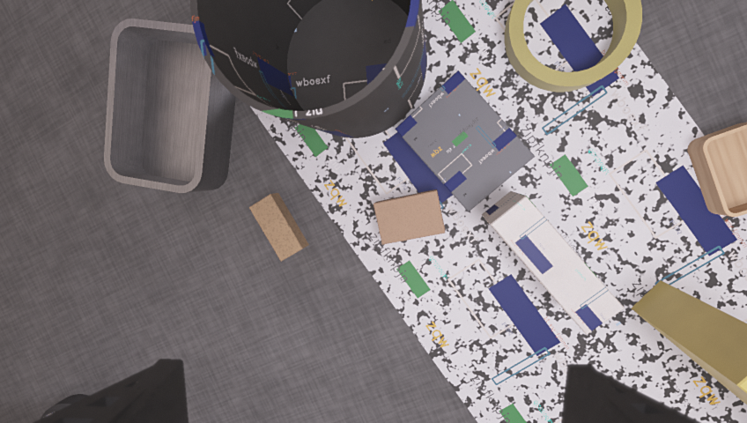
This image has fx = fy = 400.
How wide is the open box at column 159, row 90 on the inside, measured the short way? 86 mm
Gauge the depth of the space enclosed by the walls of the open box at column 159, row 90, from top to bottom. 39 mm
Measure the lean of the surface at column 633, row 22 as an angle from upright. 90°
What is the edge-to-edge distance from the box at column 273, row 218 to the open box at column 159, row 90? 42 mm
